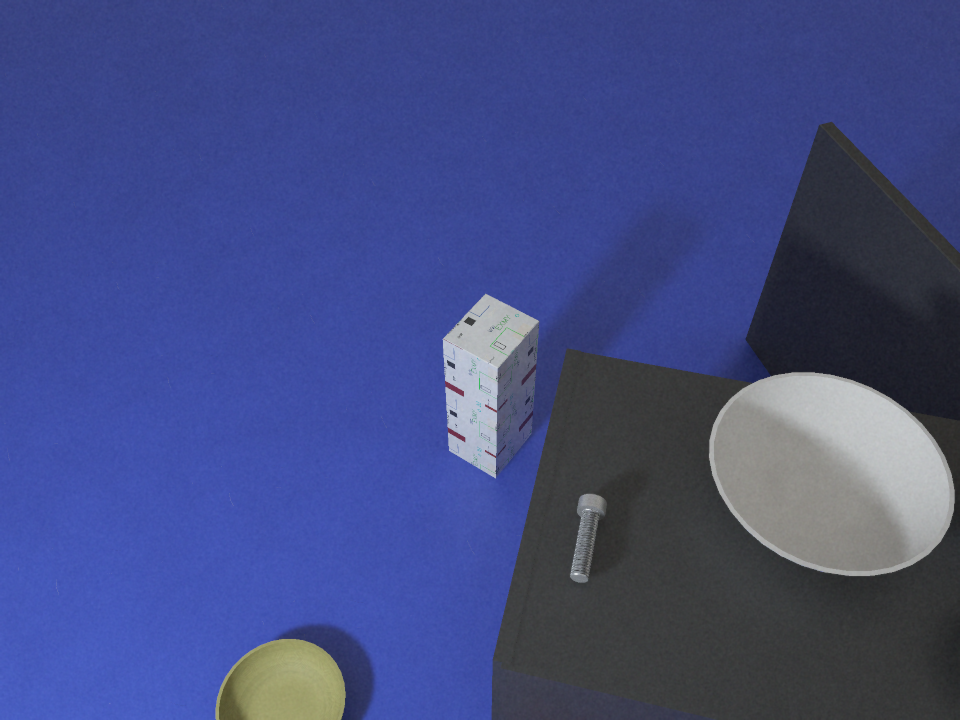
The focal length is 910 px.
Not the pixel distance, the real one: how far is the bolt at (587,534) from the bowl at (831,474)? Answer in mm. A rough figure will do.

179 millimetres

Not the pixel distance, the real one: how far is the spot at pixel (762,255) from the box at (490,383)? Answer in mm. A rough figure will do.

527 millimetres

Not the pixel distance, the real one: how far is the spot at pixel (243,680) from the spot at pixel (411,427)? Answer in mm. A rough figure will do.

328 millimetres

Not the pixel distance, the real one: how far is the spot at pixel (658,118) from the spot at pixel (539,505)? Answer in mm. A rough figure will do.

950 millimetres

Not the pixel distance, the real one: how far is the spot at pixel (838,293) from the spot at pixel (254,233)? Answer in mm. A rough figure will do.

754 millimetres

